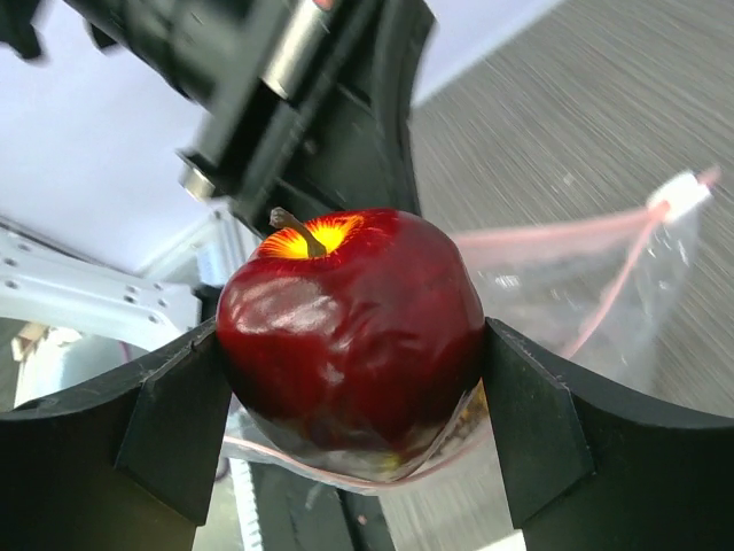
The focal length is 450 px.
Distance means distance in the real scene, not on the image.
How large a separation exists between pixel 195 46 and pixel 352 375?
13.0 cm

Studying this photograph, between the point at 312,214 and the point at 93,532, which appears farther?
the point at 312,214

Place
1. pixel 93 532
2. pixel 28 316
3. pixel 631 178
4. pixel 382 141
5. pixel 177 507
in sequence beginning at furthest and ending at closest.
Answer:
1. pixel 631 178
2. pixel 28 316
3. pixel 382 141
4. pixel 177 507
5. pixel 93 532

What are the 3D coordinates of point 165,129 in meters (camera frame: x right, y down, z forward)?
(-0.285, -0.205, 0.626)

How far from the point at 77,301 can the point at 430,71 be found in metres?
0.56

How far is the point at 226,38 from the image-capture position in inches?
5.98

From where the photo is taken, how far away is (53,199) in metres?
0.64

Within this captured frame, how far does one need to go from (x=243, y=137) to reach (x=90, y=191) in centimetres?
61.7

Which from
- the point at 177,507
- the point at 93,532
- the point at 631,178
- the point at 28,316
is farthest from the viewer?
the point at 631,178

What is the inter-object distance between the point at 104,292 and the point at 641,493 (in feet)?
1.39

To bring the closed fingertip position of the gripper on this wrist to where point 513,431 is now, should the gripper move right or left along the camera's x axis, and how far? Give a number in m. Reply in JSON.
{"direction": "right", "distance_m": 0.041}

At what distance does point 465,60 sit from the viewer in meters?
0.65

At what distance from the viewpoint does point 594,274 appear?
0.43 m

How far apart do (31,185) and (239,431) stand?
442 millimetres

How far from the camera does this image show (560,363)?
0.10 meters

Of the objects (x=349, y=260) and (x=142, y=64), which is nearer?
(x=349, y=260)

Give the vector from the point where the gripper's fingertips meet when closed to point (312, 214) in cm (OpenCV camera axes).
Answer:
(-1.9, -4.1, 2.2)

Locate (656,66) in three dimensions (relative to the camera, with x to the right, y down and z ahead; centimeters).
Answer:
(31.7, -23.0, 48.9)

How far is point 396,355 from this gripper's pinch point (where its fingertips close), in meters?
0.05

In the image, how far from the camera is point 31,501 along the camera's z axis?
0.06 meters

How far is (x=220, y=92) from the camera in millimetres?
148

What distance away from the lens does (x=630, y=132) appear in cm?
47.3

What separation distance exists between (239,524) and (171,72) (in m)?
0.50

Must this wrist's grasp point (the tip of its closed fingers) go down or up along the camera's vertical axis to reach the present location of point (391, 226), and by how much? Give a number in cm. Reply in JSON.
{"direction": "up", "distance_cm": 3.1}

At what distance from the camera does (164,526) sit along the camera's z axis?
94mm

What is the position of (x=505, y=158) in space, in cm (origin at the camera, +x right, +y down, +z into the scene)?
(16.4, -13.9, 53.7)
